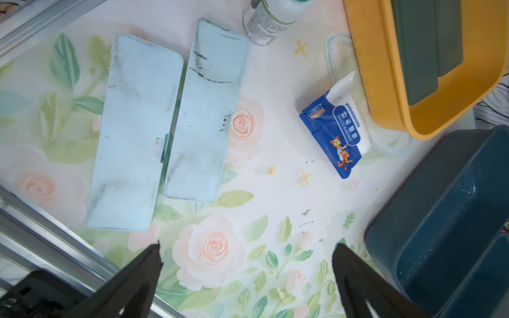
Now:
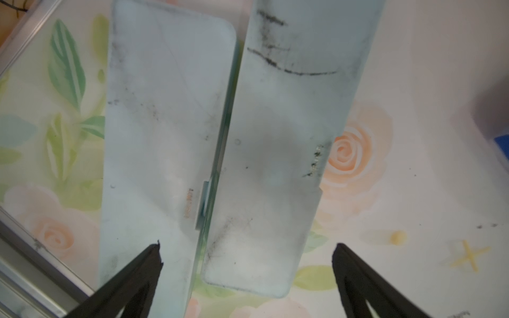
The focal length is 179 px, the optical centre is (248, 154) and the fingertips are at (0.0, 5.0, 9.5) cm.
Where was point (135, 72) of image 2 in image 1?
[127, 72]
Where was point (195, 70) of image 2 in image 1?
[162, 74]
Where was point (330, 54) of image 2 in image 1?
[227, 74]
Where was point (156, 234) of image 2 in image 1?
[134, 166]
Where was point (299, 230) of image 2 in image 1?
[219, 160]
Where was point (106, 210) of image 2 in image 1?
[100, 152]
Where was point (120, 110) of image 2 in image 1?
[116, 91]
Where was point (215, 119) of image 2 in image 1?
[172, 100]
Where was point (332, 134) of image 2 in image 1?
[231, 110]
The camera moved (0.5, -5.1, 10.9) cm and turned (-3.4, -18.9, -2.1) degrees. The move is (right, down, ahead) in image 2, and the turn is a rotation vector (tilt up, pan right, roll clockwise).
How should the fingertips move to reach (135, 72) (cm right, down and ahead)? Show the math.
Same point in image 1: (127, 72)
Lens distortion: small
Without the rotation = (127, 72) rotated by (3.4, 18.9, 2.1) degrees = (200, 69)
Disparity in x = 200 - 135 = 65 px
Pixels from centre = 200 - 248 = -48 px
Depth = (focal length * move right - pixels from centre * move ahead) / disparity = (179 * 0.5 - (-48) * 10.9) / 65 = (89.5 - (-523.2)) / 65 = 612.7 / 65 = 9.4 cm
Right of the camera: about -6.0 cm
Down from the camera: about -4.0 cm
Offset = (right, down, depth) - fingertips = (-6.0, -4.0, 9.4) - (0.0, 5.0, 9.5) = (-6.0, -9.0, -0.1) cm
Between the fingers? no
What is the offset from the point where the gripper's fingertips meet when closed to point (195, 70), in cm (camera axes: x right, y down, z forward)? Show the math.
Same point in image 1: (162, 74)
Lens distortion: small
Without the rotation = (162, 74) rotated by (3.4, 18.9, 2.1) degrees = (228, 67)
Disparity in x = 228 - 195 = 33 px
Pixels from centre = 228 - 248 = -20 px
Depth = (focal length * move right - pixels from centre * move ahead) / disparity = (179 * 0.5 - (-20) * 10.9) / 33 = (89.5 - (-218)) / 33 = 307.5 / 33 = 9.3 cm
Right of the camera: about -2.8 cm
Down from the camera: about -4.1 cm
Offset = (right, down, depth) - fingertips = (-2.8, -4.1, 9.3) - (0.0, 5.0, 9.5) = (-2.8, -9.1, -0.2) cm
Between the fingers? no
